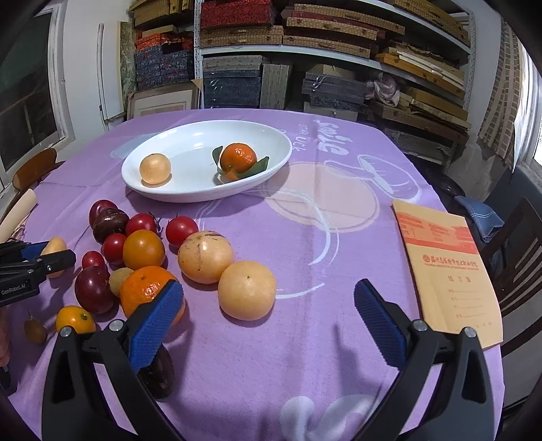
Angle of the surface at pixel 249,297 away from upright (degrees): 55
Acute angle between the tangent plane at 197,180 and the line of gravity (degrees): 89
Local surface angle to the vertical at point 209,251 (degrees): 59
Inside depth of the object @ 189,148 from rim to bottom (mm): 29
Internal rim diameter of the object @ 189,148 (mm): 248
